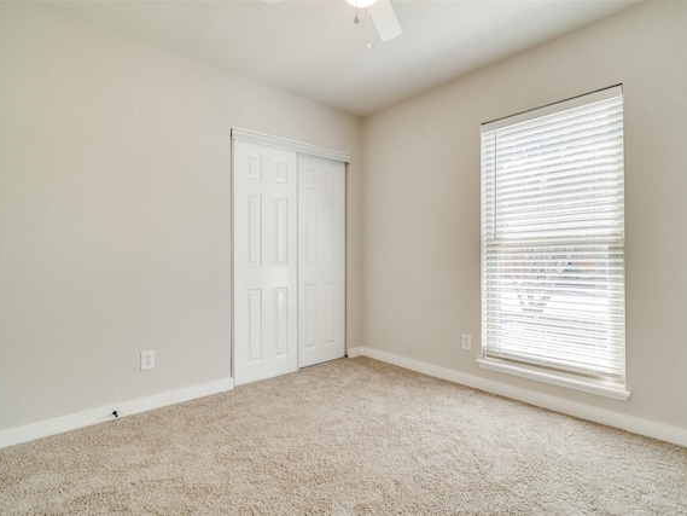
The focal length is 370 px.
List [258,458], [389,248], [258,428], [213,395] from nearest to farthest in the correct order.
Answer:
1. [258,458]
2. [258,428]
3. [213,395]
4. [389,248]

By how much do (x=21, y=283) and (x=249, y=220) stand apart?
151 centimetres

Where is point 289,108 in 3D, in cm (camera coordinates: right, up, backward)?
(-49, 137, -337)

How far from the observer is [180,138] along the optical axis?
2776mm

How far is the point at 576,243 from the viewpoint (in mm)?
2371

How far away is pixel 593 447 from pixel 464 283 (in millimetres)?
1397

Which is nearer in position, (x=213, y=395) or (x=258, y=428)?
(x=258, y=428)

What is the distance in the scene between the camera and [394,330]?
12.0 ft

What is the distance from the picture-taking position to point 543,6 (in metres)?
2.13

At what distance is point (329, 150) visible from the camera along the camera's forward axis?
145 inches

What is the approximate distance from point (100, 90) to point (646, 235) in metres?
3.50

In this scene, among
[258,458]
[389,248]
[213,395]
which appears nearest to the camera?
[258,458]

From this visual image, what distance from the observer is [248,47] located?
2616mm

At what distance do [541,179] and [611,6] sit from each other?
104 cm

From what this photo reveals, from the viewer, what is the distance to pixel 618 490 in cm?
163

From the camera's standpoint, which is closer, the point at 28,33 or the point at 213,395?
the point at 28,33

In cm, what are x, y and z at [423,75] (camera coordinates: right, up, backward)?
(65, 149, -299)

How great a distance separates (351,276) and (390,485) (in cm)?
240

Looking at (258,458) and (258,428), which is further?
(258,428)

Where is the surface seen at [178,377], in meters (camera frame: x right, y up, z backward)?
(-1.22, -0.88, -2.75)

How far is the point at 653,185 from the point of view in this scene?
2082 mm

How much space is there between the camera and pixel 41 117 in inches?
88.3

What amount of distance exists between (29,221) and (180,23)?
1511 millimetres
